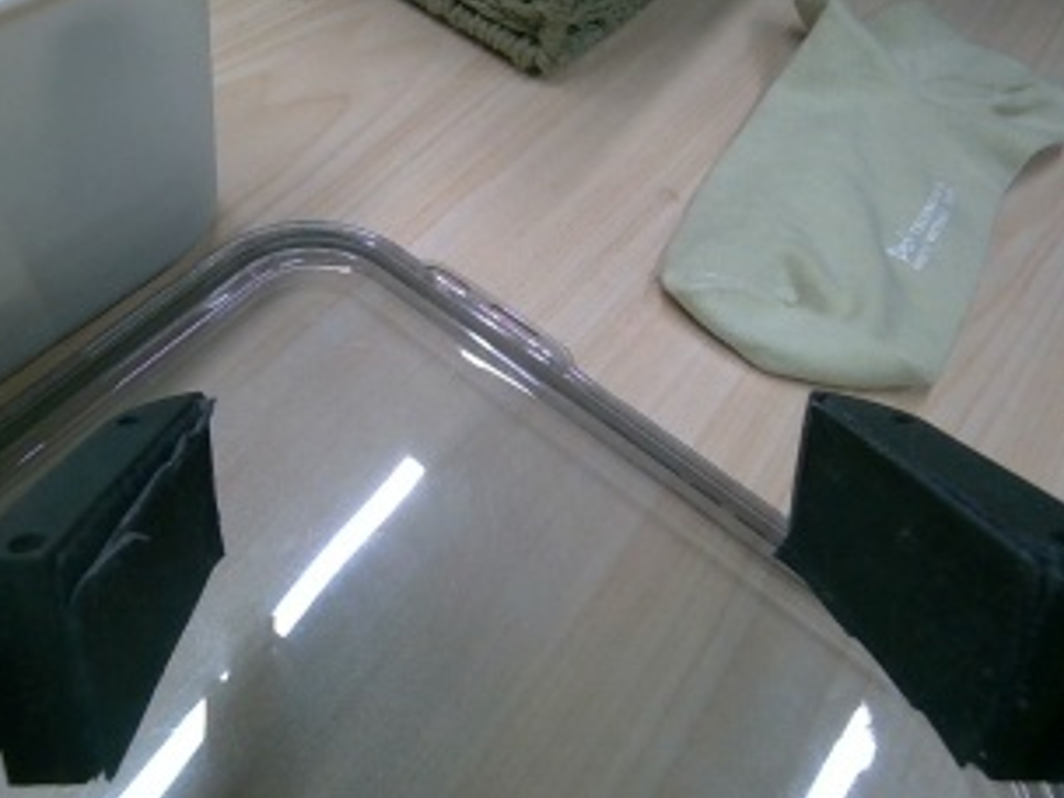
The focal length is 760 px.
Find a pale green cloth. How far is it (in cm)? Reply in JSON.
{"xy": [824, 253], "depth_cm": 20.2}
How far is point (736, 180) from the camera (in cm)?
21.4
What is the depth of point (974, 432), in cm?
18.0
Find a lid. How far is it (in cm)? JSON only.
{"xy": [505, 621], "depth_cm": 14.1}
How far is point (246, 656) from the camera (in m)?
0.13
